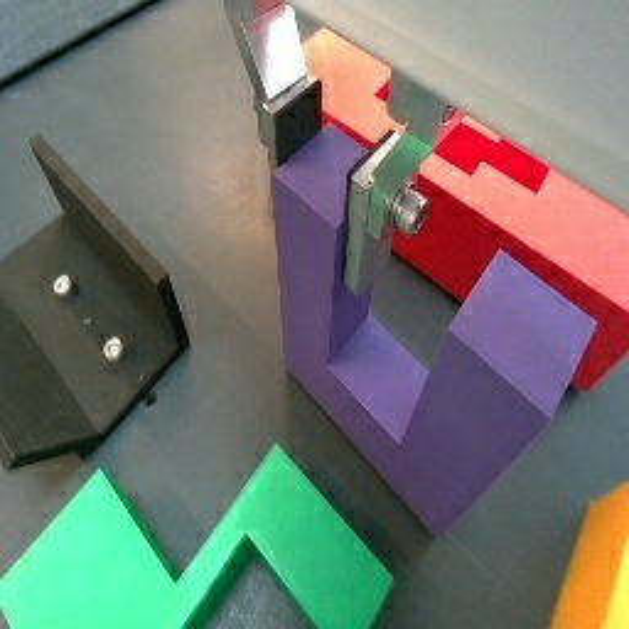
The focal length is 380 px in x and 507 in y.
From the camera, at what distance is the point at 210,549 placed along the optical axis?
0.146 m

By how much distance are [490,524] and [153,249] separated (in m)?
0.226

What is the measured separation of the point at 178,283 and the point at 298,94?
13.7 centimetres

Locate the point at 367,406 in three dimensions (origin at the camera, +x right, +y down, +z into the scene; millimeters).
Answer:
(27, 31, 174)

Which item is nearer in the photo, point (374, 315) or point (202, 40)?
point (374, 315)

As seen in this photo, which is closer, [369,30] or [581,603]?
[369,30]

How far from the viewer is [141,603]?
0.453 feet

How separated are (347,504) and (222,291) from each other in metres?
0.119

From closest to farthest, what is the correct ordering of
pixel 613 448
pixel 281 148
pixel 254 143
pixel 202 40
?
pixel 281 148 < pixel 613 448 < pixel 254 143 < pixel 202 40

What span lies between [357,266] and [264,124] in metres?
0.050

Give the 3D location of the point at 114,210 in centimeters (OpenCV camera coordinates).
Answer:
(-13.4, -5.4, 26.4)

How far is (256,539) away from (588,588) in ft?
0.435

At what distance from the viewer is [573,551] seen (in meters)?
0.176

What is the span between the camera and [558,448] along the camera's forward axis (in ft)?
0.647

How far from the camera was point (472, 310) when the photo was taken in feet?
0.371

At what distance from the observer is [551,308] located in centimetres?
11.2

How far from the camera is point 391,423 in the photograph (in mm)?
170

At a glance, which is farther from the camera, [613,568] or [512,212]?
[512,212]

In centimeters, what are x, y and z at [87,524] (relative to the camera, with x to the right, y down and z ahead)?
(-8.6, 6.2, 14.9)

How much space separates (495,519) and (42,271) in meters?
0.272

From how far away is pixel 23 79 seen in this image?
0.328 metres

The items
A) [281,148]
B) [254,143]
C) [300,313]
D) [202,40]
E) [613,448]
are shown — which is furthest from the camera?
[202,40]

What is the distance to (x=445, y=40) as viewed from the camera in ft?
0.217
